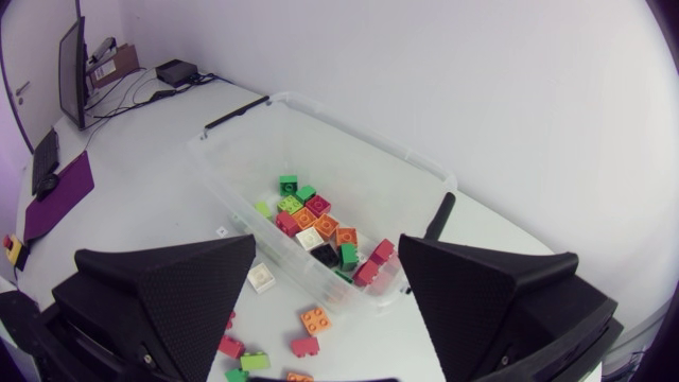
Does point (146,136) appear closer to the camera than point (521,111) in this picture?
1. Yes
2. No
2

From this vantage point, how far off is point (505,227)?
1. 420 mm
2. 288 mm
1

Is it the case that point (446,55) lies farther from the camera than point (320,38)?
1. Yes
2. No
2

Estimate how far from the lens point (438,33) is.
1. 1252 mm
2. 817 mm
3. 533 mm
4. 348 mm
4

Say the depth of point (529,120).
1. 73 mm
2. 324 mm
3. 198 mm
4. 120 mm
2

